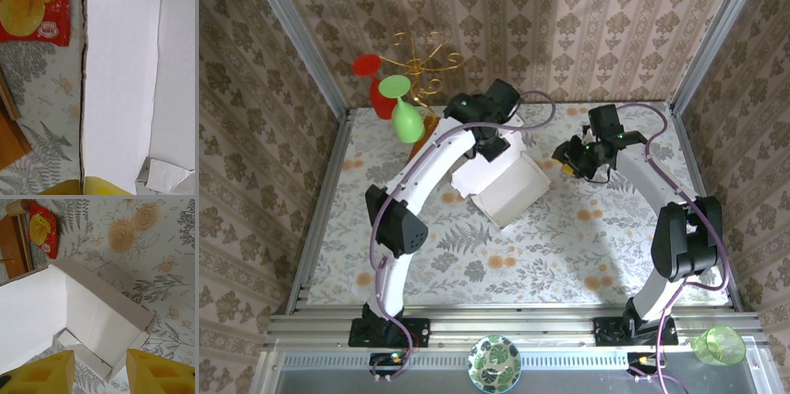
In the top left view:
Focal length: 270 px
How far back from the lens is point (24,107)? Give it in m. ~0.342m.
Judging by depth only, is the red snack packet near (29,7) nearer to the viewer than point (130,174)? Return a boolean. False
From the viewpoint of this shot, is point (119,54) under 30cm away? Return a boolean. True
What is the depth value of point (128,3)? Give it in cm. ~19.6cm.
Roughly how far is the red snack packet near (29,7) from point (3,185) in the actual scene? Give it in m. ~0.240m.
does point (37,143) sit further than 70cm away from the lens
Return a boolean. False
